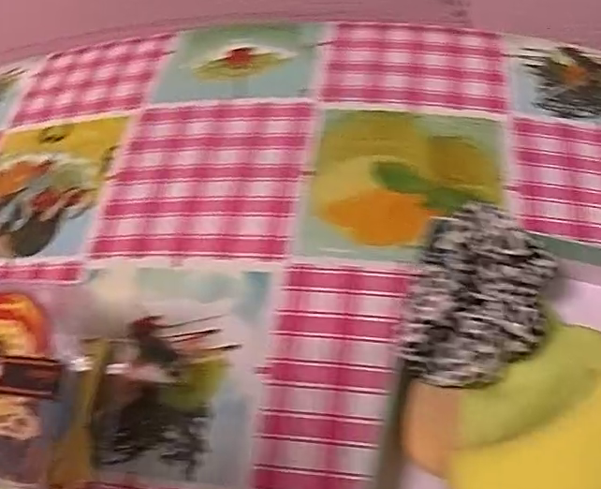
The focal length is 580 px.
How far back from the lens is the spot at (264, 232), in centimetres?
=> 32.3
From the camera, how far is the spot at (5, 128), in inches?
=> 16.6
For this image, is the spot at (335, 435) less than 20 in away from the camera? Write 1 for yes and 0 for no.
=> 1
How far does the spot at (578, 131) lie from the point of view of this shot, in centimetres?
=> 34.1
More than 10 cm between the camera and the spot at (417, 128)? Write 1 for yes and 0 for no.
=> 1
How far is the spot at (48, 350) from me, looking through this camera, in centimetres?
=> 23.3
